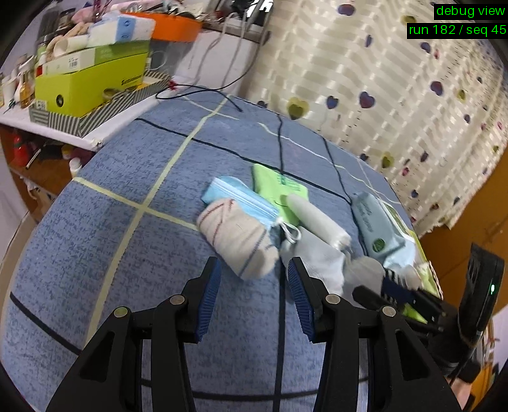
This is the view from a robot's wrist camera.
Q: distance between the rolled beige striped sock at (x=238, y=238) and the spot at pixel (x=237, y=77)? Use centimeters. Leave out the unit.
61.7
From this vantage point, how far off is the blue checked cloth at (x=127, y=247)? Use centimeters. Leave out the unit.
15.1
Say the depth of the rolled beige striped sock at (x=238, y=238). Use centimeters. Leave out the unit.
16.4
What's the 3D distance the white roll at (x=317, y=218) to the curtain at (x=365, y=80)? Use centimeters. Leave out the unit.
61.5
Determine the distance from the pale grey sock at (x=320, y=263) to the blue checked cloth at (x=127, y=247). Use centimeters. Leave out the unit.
18.0
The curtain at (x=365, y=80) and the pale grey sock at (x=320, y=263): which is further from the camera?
curtain
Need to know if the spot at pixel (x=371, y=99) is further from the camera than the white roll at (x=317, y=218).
Yes.
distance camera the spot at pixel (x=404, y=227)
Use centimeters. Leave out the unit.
26.5
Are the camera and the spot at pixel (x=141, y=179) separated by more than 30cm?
No.
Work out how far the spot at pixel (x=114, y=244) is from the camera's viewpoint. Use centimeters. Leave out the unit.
14.6
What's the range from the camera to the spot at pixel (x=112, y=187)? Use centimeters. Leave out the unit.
17.8
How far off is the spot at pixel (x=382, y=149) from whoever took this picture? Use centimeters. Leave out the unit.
65.0
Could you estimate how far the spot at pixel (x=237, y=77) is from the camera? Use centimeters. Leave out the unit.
54.7
